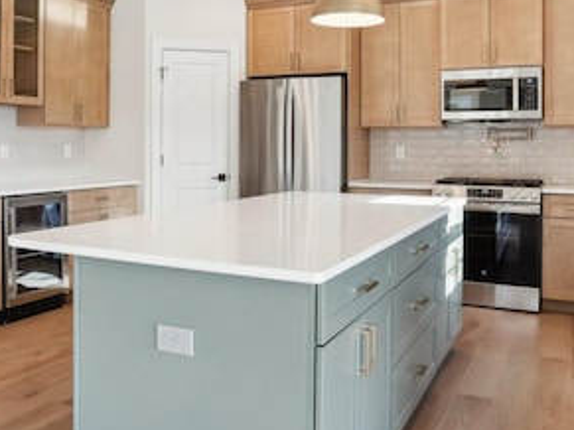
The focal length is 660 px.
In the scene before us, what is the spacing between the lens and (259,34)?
5.52m

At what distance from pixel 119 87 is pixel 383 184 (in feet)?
7.64

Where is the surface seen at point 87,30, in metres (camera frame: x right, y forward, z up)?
(-1.63, 5.14, 1.51)

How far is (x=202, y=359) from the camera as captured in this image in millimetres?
1879

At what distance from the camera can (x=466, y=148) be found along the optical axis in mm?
5490

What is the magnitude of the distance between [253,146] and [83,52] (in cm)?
158

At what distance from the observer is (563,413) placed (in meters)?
3.15

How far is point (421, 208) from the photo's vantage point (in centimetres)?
317

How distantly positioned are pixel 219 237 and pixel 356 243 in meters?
0.43

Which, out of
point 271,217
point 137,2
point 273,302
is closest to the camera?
point 273,302

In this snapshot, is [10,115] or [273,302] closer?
[273,302]

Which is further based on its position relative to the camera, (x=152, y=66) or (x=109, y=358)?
(x=152, y=66)

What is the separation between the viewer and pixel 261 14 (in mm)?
5505

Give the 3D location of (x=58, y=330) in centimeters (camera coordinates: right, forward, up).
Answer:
(-145, 413, -72)

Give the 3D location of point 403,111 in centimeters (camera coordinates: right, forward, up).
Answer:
(92, 533, 84)

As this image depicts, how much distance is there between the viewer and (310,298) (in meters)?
1.74

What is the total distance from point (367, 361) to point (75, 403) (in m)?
0.92

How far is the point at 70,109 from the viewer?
5.04 meters

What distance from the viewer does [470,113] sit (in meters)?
5.11

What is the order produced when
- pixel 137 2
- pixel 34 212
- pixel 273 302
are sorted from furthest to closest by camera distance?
pixel 137 2 → pixel 34 212 → pixel 273 302

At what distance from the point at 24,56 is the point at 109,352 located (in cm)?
336

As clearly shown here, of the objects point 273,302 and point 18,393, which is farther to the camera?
point 18,393

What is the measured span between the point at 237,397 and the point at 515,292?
11.6ft
